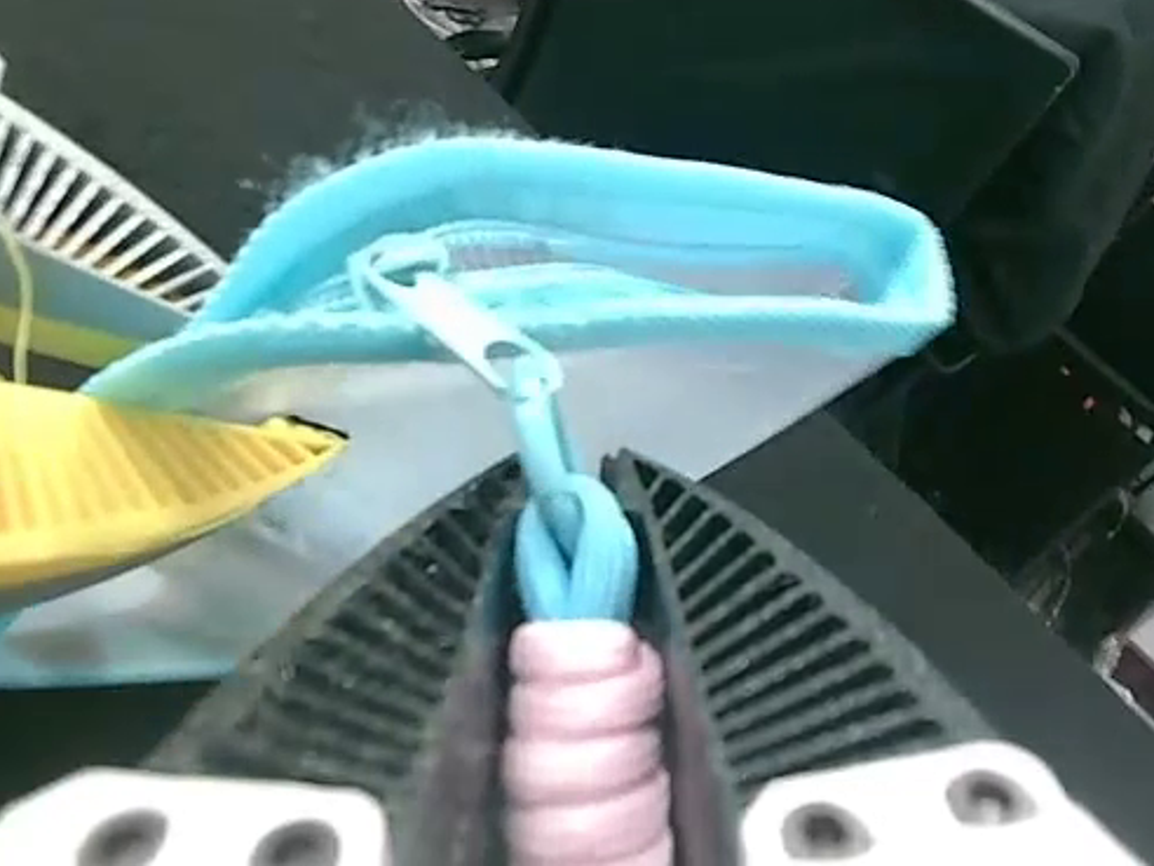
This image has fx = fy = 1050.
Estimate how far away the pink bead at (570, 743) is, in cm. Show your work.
Actual size: about 1.5 cm
Endpoints: (505, 743), (660, 743)
Size in pixels = 660 - 505 = 155 px
Distance from the camera = focal length * actual size / size in pixels = 1050 * 1.5 / 155 = 10.2 cm
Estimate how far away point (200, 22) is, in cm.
49.3
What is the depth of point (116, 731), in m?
0.25
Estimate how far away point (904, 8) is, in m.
0.66
